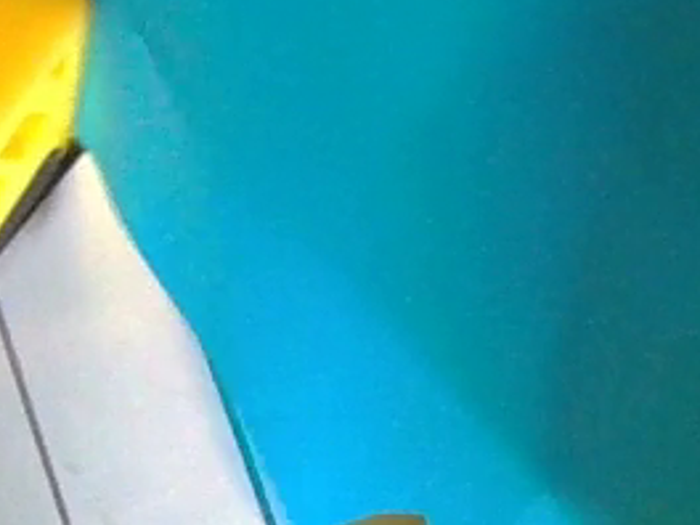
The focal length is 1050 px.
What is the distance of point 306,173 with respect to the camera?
130mm

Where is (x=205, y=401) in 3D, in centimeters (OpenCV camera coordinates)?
(-2.2, 2.2, 17.7)

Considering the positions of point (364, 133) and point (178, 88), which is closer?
point (364, 133)

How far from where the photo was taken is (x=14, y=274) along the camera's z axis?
0.792 ft

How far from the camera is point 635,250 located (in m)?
0.090

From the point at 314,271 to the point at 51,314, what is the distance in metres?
0.109

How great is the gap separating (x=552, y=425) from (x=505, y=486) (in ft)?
0.040

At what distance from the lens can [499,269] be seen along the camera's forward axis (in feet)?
0.345

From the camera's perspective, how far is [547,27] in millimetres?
92

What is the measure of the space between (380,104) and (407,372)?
1.22 inches

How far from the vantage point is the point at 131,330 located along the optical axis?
19.5cm

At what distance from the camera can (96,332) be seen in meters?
0.210

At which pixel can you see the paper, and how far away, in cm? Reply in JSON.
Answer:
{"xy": [489, 144], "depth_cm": 10.2}

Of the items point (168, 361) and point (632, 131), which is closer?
point (632, 131)

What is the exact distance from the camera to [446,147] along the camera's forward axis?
0.353 ft

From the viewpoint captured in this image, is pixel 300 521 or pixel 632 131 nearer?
pixel 632 131

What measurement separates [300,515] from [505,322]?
59mm

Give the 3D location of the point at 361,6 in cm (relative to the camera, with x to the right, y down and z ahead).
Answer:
(0.1, -2.8, 11.3)
